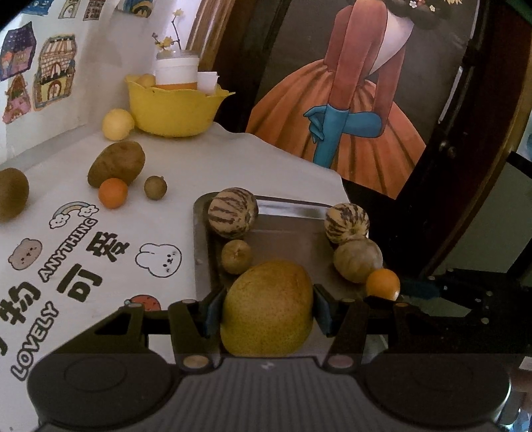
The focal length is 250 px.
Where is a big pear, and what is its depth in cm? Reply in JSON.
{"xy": [268, 307], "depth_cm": 11.6}
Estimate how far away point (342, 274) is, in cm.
24.0
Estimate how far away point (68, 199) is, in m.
0.206
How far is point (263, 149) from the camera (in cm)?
50.3
